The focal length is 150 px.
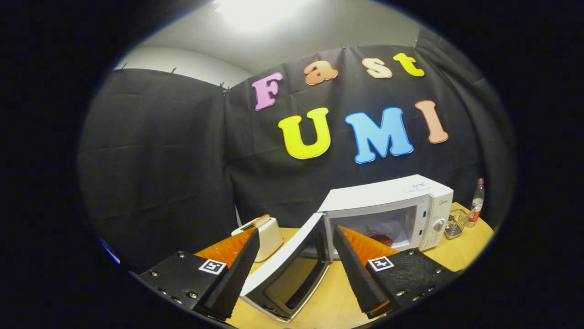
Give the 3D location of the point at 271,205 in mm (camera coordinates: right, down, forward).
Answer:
(-152, 251, 902)

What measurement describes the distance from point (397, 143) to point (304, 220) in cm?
72.3

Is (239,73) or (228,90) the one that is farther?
(239,73)

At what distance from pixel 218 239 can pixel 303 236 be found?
0.778m

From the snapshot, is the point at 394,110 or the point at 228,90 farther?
the point at 228,90

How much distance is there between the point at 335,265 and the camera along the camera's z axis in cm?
38.3

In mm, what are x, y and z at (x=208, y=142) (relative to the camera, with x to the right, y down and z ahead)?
(-573, -209, 842)

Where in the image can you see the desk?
(337, 301)

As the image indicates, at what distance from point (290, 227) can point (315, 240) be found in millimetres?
600

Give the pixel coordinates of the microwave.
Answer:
(393, 209)

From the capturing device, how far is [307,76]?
2.671 feet

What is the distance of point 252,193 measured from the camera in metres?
0.938

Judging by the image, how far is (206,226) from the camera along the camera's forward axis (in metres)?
0.718

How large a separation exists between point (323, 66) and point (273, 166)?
0.846 meters

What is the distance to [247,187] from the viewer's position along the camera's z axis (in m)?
0.944

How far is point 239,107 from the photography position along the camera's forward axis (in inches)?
38.03

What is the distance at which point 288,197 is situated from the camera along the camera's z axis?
0.869 metres

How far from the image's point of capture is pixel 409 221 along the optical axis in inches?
13.47

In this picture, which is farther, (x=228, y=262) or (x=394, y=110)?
(x=394, y=110)
